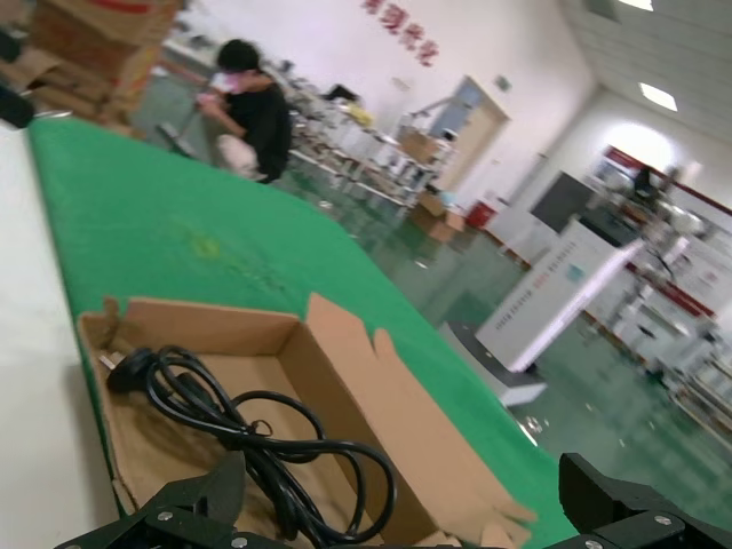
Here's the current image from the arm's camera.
1. Which is the more faraway one, pixel (681, 294) or pixel (511, 363)?
pixel (681, 294)
2. Which is the more faraway one, pixel (480, 159) or pixel (386, 243)?
pixel (480, 159)
3. Tell me the distance from the viewpoint to pixel (439, 102). Use m. Leave out the unit.
5.71
